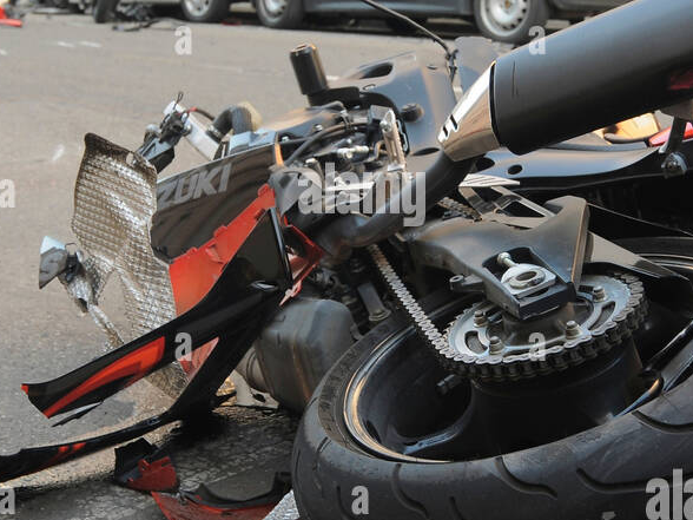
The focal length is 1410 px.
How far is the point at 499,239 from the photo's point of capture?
9.08 feet

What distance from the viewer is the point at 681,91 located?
7.62ft

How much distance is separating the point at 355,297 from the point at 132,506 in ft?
2.80

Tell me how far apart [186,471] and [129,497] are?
0.61ft

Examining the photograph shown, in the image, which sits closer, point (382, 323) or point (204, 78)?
point (382, 323)

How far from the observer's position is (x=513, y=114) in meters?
2.51

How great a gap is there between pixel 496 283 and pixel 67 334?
2.75 meters

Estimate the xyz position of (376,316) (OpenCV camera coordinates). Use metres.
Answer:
(0.07, 0.12, 3.11)

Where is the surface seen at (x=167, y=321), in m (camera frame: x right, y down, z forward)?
(-0.42, 0.14, 3.33)

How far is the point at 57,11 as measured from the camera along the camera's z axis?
16878 millimetres

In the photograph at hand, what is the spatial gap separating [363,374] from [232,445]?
1.13m

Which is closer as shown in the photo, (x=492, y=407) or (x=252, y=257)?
(x=492, y=407)

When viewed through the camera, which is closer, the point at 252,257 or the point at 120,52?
the point at 252,257

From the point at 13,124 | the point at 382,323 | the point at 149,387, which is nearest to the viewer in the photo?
the point at 382,323

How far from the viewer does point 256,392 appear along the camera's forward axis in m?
3.83

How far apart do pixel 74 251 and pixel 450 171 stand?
1397mm

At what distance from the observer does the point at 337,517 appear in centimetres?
250

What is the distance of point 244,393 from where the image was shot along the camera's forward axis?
13.4 feet

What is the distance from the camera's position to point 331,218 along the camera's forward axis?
3.04 metres

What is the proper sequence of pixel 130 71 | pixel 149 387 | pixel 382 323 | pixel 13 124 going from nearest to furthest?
pixel 382 323, pixel 149 387, pixel 13 124, pixel 130 71

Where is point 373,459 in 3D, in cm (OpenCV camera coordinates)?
(5, 35, 250)

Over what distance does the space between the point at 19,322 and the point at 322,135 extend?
2321mm

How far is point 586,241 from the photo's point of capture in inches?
107
